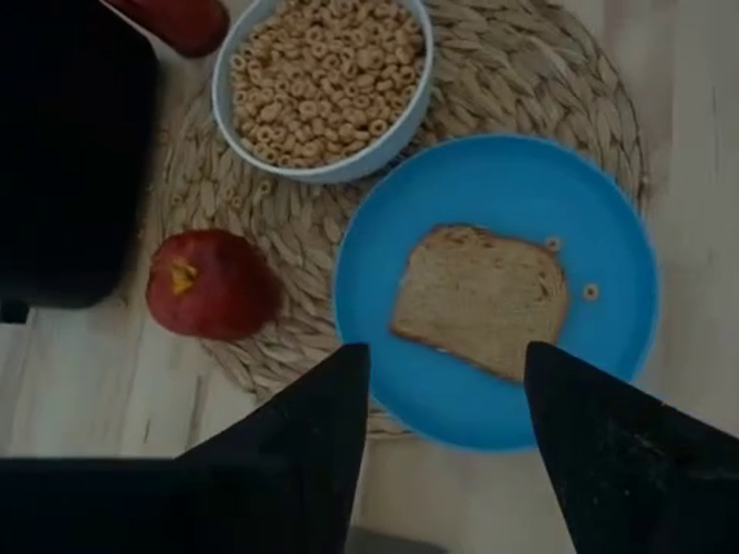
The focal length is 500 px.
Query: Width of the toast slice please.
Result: The toast slice: about 4.2 inches.
